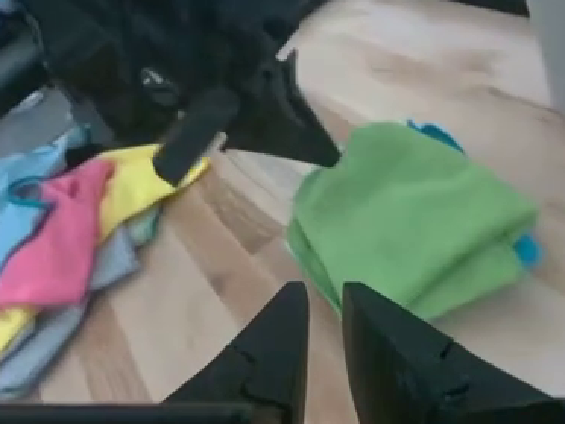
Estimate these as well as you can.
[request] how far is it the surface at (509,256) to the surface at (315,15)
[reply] About 480 millimeters, straight-line.
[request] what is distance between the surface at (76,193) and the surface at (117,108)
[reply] Roughly 151 millimeters in a straight line.
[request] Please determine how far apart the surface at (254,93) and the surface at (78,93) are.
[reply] Approximately 372 millimeters.
